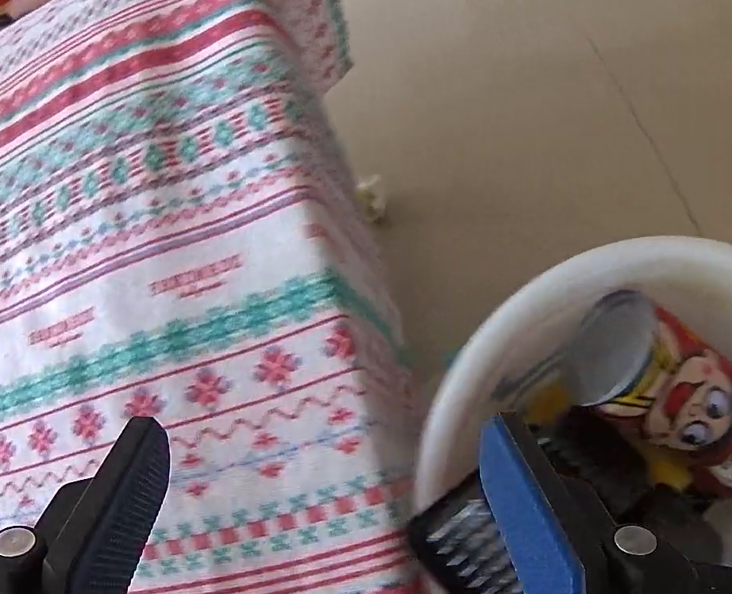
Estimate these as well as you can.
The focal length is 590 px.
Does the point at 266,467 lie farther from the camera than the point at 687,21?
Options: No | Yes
No

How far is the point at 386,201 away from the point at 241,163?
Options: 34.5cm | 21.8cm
34.5cm

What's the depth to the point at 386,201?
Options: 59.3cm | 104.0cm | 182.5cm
59.3cm

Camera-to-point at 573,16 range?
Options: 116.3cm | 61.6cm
61.6cm

